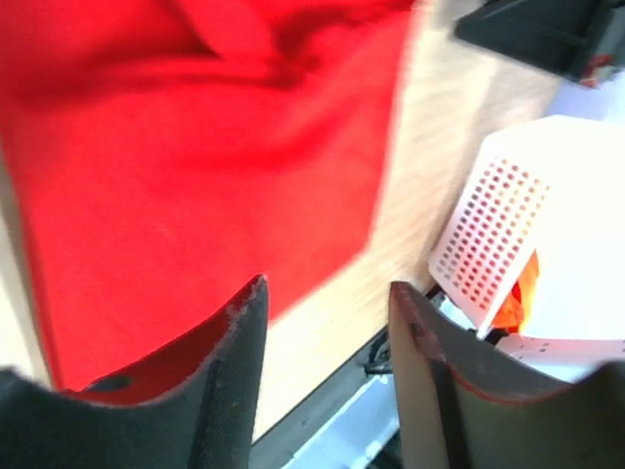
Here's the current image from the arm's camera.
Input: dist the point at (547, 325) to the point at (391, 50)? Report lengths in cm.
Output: The point at (547, 325) and the point at (391, 50) sit about 78.6 cm from each other.
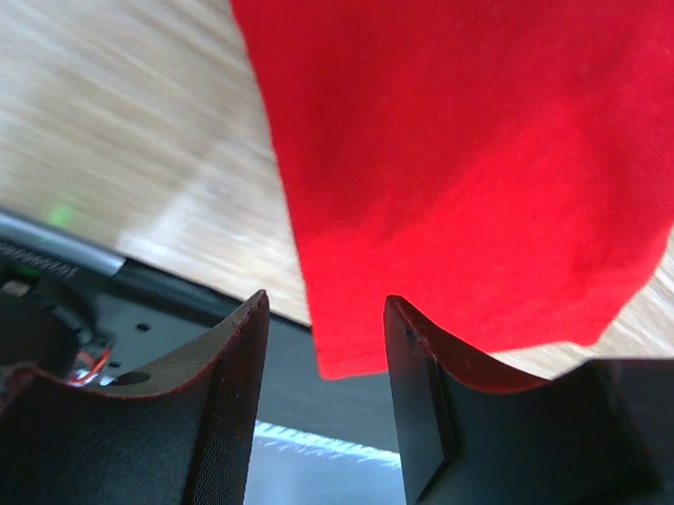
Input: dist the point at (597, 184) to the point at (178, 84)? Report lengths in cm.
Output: The point at (597, 184) and the point at (178, 84) sit about 15.1 cm from each other.
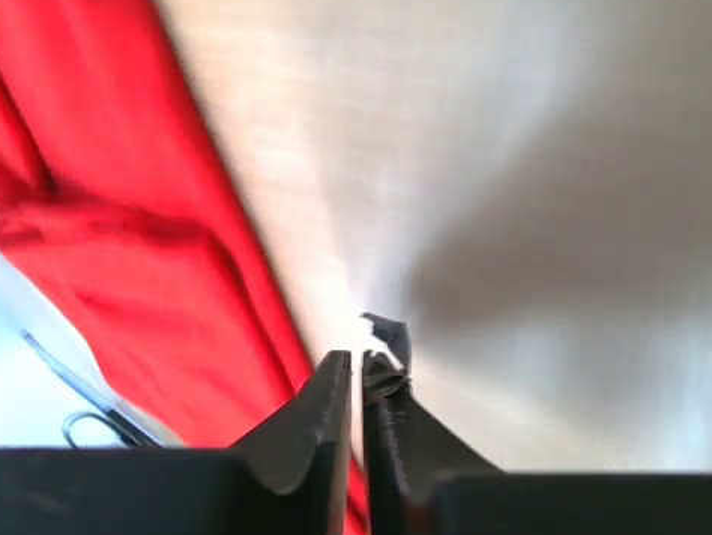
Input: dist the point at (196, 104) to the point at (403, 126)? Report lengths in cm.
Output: The point at (196, 104) and the point at (403, 126) sit about 6.0 cm from each other.
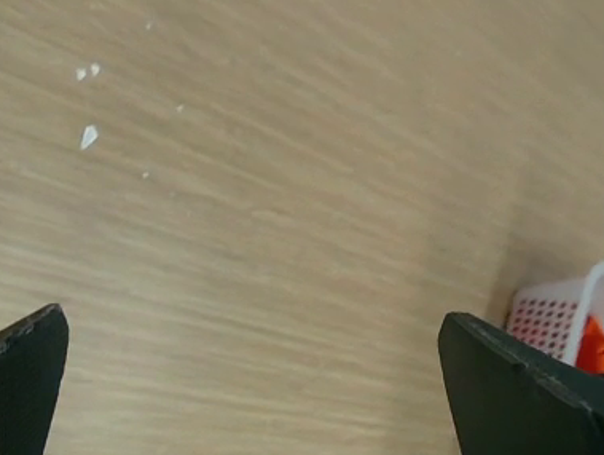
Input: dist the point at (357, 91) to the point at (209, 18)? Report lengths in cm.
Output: The point at (357, 91) and the point at (209, 18) sit about 15.3 cm from each other.
